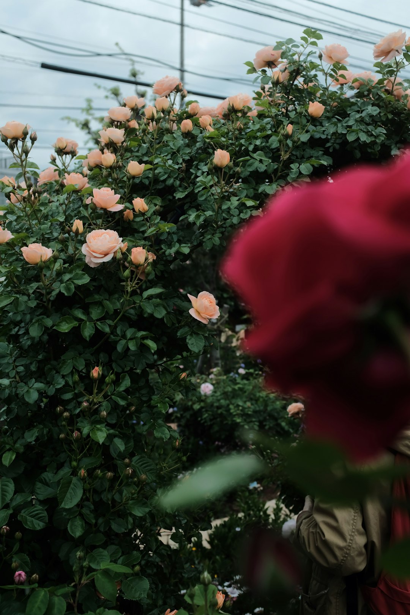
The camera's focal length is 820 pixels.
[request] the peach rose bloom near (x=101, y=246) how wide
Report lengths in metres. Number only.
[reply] 0.09
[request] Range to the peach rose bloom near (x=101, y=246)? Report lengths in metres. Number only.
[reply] 1.69
